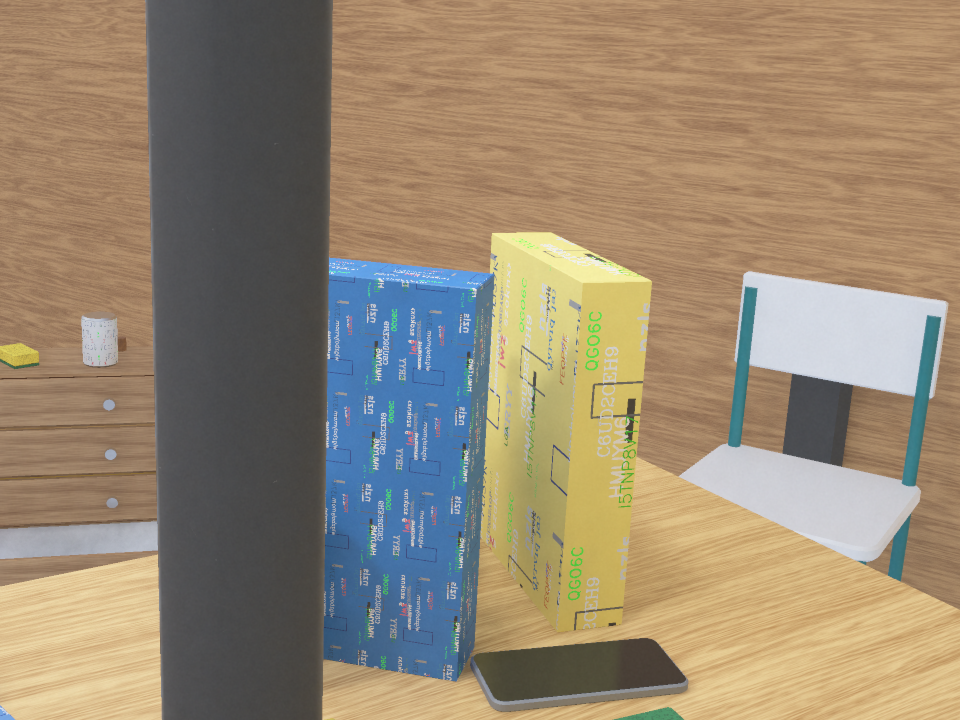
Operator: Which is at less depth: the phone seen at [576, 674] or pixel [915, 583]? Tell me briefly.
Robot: Should be the phone seen at [576, 674].
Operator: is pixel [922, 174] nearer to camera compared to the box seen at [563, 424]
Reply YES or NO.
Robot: NO
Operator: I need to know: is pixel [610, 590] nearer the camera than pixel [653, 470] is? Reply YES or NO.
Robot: YES
